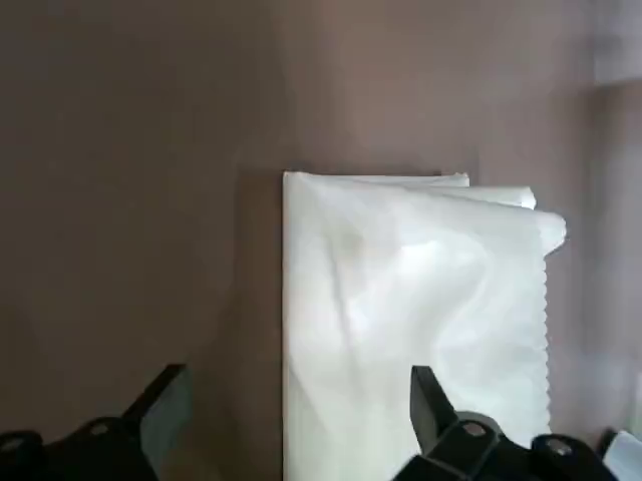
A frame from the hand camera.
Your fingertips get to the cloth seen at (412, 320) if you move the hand 0.058 m to the right, 0.001 m up and 0.064 m forward.
